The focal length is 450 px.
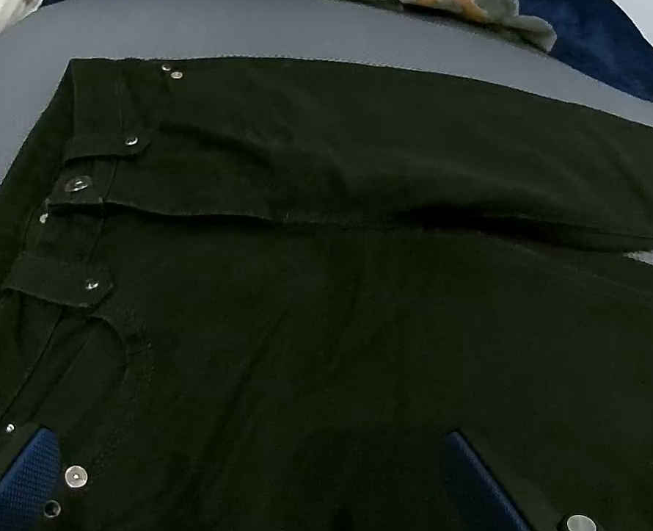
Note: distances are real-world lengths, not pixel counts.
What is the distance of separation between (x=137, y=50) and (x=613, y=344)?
1.437 feet

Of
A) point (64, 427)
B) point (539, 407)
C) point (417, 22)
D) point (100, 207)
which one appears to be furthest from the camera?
point (417, 22)

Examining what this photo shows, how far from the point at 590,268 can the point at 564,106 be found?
0.23 metres

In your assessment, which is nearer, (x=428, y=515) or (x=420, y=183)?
(x=428, y=515)

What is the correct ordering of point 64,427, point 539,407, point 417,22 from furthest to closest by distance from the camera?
point 417,22 → point 539,407 → point 64,427

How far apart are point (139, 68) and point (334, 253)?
0.24 meters

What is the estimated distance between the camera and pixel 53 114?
28.4 centimetres

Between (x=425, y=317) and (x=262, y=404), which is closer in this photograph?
(x=262, y=404)

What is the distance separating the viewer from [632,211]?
1.003 feet

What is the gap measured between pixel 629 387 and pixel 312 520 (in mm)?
187

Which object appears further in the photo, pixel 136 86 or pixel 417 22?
pixel 417 22

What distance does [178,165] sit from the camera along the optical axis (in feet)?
0.84

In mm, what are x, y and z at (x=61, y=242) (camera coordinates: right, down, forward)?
(-141, -14, 215)

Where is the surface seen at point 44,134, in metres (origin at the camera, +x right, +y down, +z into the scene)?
(-0.196, -0.098, 0.268)

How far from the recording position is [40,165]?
249mm

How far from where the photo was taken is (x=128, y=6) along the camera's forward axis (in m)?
0.45

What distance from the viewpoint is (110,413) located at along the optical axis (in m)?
0.17

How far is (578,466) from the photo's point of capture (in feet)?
0.58

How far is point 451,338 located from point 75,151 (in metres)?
0.25

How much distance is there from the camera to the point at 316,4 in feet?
1.57

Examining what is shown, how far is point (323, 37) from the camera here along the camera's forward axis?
40.7cm

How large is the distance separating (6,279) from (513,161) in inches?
13.21

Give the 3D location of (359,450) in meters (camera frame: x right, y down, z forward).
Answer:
(0.016, 0.075, 0.176)
